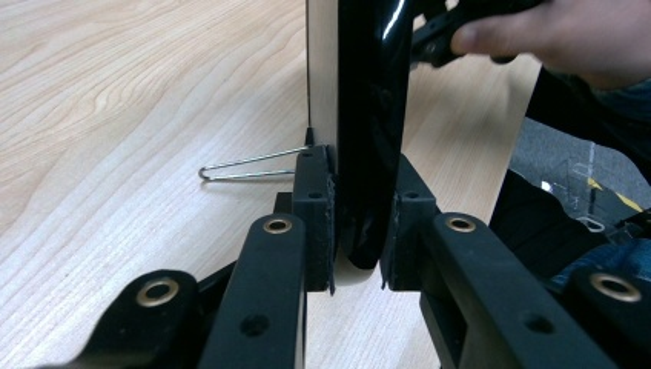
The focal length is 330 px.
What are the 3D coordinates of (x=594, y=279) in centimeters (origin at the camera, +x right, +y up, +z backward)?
(5.0, -1.8, -6.1)

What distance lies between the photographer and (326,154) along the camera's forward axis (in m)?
0.11

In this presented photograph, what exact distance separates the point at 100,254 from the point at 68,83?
0.454 feet

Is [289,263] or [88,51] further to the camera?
[88,51]

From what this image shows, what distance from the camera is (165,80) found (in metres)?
0.26

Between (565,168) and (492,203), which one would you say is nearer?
(492,203)

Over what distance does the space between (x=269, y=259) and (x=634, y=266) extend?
0.992 feet

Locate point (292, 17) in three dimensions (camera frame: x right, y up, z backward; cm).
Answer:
(-3.2, 17.1, -34.1)

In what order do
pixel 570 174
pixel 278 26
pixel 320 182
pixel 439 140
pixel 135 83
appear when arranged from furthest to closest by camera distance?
pixel 570 174 > pixel 278 26 > pixel 439 140 > pixel 135 83 > pixel 320 182

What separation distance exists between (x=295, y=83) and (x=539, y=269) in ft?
0.90

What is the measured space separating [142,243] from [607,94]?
31.8 centimetres

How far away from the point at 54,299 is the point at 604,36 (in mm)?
327

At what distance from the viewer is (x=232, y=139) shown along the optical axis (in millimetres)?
240

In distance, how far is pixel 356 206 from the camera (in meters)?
0.09

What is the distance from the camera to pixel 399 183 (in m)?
0.09

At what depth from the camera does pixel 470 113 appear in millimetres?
318

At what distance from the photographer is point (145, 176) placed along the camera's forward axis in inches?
8.23

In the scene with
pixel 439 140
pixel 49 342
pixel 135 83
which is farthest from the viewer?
pixel 439 140

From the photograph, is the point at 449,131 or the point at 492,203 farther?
the point at 449,131

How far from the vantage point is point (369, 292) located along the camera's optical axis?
0.20m

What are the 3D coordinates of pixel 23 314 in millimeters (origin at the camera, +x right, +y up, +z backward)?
(-143, -62, -157)

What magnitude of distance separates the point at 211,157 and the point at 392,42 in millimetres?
182

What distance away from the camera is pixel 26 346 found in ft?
0.49
